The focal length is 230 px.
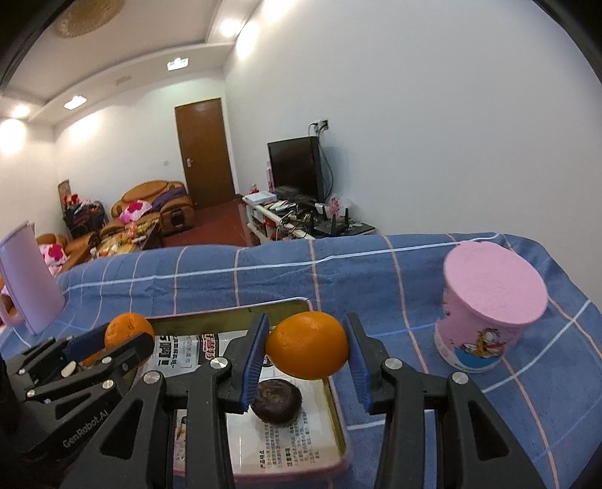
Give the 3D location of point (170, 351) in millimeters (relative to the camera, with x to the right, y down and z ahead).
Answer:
(-145, 100, 206)

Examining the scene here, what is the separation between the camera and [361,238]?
0.265 m

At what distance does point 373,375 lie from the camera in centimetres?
6.9

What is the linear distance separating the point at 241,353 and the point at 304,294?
0.162m

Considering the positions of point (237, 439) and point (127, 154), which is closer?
point (237, 439)

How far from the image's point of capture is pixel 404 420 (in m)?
0.047

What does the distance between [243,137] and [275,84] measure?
1421 mm

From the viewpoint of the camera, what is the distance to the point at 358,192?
132.7 centimetres

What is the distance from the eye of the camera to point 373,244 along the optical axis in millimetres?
255

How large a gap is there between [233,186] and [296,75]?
2994 millimetres

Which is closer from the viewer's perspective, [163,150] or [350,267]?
[350,267]

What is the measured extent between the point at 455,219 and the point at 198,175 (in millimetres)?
4077

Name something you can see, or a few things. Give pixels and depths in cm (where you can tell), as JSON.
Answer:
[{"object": "lilac kettle", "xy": [29, 275]}, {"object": "pink cup", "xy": [487, 308], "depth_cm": 11.8}]

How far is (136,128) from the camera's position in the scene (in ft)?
9.027

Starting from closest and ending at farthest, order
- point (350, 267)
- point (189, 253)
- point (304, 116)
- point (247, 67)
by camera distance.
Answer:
point (350, 267)
point (189, 253)
point (304, 116)
point (247, 67)

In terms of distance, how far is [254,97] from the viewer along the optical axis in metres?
2.230

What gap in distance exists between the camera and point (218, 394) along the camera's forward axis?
61mm

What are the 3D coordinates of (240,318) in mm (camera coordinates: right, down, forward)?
(-62, 58, 214)
